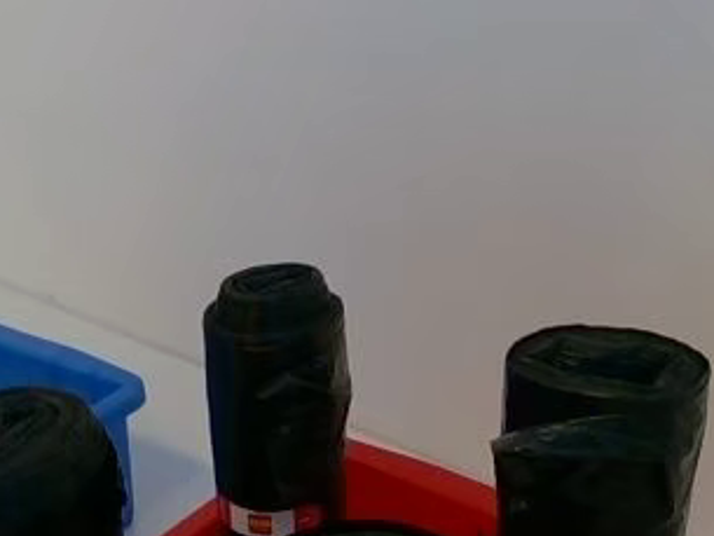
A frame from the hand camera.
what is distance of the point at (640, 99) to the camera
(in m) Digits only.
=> 0.35
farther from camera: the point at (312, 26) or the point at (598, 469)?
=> point at (312, 26)
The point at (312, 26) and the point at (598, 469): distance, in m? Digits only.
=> 0.28
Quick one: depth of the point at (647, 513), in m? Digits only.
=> 0.21
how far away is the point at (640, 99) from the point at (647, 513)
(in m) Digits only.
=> 0.18
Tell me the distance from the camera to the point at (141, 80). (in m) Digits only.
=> 0.50
